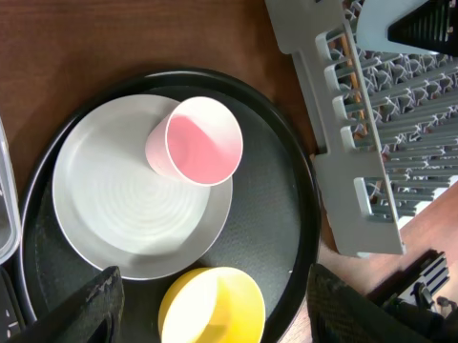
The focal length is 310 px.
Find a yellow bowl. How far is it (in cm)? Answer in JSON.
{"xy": [213, 306], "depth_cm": 36.4}
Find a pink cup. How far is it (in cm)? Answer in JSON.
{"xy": [194, 142], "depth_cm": 32.9}
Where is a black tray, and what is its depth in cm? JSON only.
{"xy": [266, 244], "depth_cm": 41.1}
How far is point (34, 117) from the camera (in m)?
0.29
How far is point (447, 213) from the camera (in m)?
0.64
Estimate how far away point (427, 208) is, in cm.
60.7
